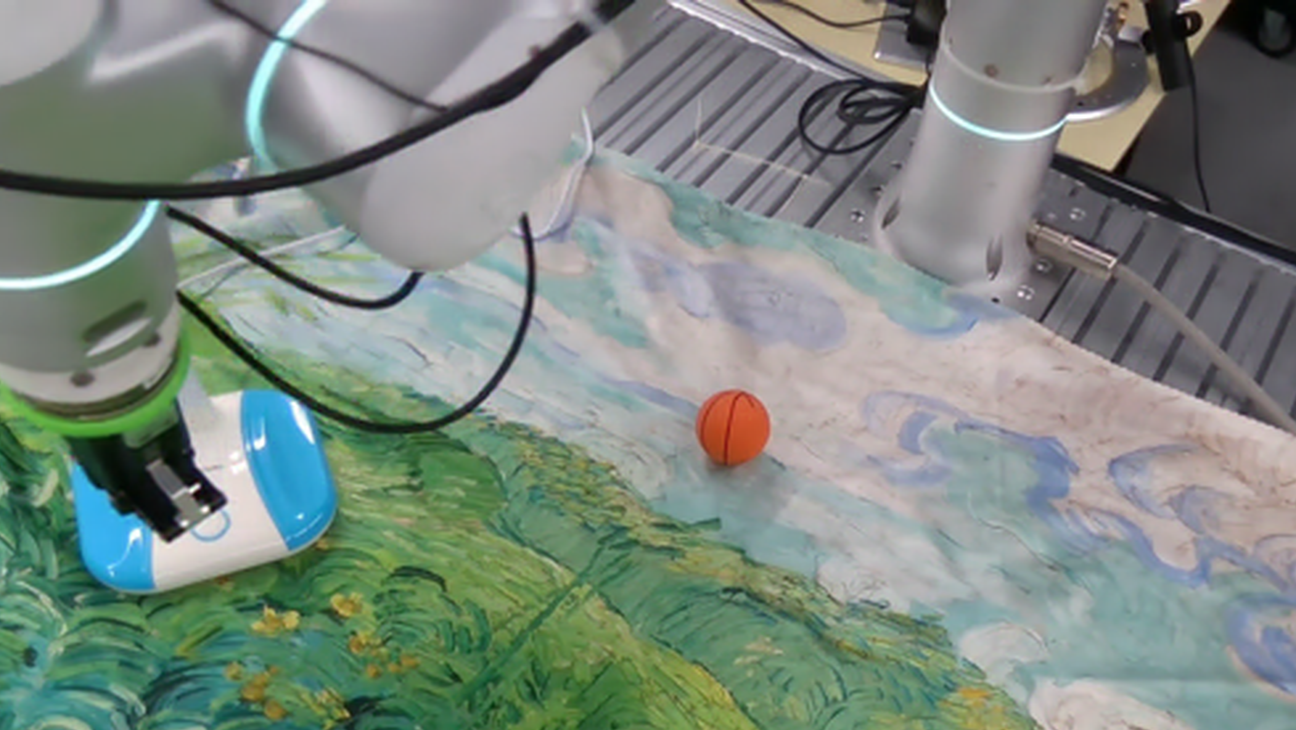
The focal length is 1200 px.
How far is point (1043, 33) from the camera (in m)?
0.94
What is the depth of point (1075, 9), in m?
0.93
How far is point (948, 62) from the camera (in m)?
1.01
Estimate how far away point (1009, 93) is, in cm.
98.4
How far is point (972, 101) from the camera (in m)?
1.00
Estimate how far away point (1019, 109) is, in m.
0.99
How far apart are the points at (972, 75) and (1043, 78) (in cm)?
5.8
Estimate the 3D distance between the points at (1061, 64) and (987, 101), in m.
0.07
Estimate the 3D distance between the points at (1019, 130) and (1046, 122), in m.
0.02
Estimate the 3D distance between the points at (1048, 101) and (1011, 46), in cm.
6.5
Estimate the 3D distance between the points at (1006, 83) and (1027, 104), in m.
0.03
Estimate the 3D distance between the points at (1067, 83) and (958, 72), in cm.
8.9
